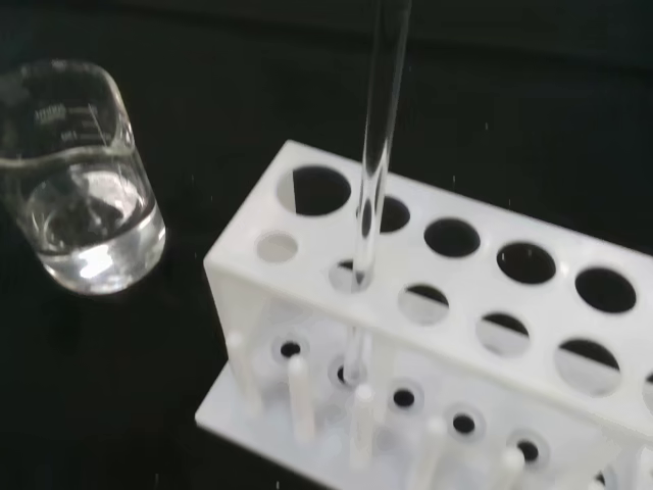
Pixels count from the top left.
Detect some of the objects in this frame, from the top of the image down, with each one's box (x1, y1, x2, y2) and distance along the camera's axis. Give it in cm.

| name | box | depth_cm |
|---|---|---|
| glass beaker | [0, 60, 165, 294] | 26.8 |
| white test tube rack | [196, 142, 653, 490] | 22.1 |

